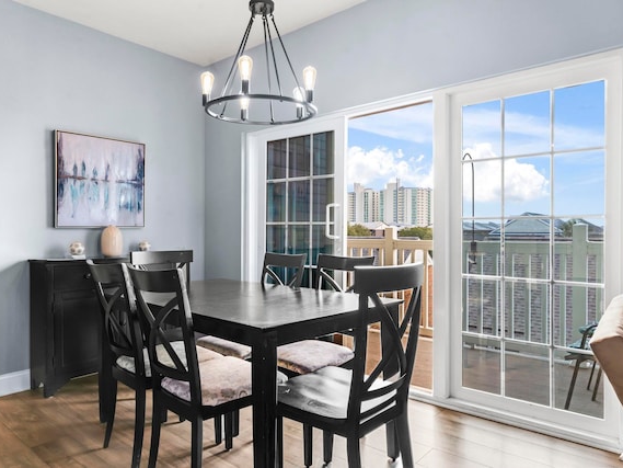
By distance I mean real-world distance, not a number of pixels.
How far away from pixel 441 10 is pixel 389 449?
2.58 metres

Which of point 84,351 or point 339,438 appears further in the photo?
point 84,351

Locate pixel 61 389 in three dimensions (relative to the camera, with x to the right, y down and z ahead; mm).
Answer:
(-1778, 1107, 3251)

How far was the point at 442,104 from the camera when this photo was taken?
9.74ft

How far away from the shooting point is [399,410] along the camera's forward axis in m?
1.87

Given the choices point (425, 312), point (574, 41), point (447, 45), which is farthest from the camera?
point (425, 312)

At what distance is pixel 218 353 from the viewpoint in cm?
262

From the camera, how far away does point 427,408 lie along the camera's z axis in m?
2.94

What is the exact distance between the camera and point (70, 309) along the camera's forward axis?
10.6ft

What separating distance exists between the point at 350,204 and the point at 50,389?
156 inches

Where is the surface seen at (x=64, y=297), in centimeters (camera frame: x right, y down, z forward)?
(-173, 44, 319)

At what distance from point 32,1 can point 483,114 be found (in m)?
3.20

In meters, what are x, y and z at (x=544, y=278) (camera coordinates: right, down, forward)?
(1.33, 0.26, 2.67)

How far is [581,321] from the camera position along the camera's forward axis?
2.54 metres

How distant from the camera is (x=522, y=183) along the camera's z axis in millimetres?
2742

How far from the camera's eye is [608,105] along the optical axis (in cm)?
244

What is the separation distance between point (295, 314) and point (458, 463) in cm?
113

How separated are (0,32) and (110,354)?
244 cm

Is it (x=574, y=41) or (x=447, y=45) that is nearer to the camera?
(x=574, y=41)

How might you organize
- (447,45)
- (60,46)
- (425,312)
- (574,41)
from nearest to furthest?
1. (574,41)
2. (447,45)
3. (60,46)
4. (425,312)

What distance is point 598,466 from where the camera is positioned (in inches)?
87.3

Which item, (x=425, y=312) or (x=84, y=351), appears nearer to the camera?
(x=84, y=351)

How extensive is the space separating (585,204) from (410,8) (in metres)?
1.66
